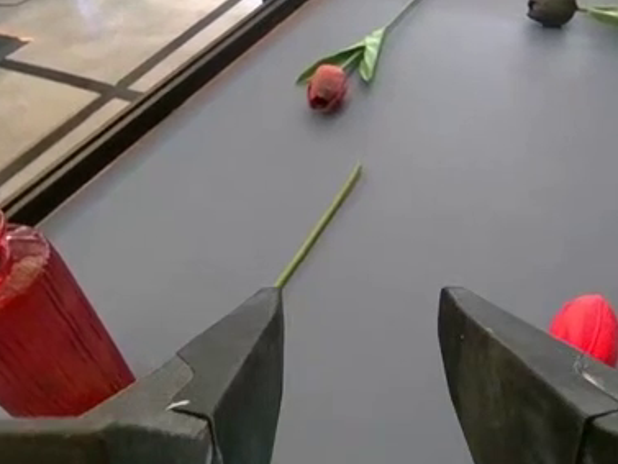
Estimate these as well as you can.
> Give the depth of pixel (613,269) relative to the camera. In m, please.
0.314 meters
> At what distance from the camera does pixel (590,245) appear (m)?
0.329 meters
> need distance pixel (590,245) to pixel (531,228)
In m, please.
0.036 meters
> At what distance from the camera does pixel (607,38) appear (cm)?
49.8 centimeters
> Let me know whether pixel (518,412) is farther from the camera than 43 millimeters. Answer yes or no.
yes
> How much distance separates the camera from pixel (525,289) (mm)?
310 millimeters
